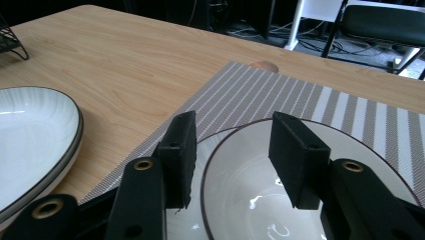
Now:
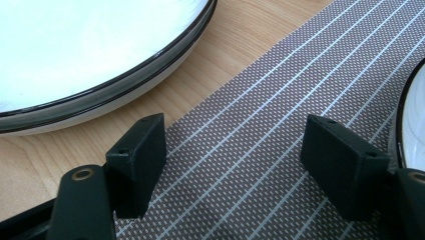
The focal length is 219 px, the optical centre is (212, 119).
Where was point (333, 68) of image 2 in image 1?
hidden
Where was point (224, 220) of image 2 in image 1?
out of view
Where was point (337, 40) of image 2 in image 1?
hidden
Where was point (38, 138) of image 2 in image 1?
out of view
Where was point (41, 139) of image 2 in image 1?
out of view
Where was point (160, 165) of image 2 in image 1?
on the gripper
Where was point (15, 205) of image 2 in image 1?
out of view
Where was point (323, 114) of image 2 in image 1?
hidden
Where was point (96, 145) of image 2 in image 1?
out of view
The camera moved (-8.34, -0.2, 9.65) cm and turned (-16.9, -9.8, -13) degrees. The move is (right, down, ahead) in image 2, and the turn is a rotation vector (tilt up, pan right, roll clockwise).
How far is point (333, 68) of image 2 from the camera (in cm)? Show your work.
Same point in image 1: hidden, so can't triangulate
Depth ≈ 13.2 cm
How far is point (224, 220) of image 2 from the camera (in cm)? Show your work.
Same point in image 1: out of view, so can't triangulate
Depth ≈ 9.2 cm
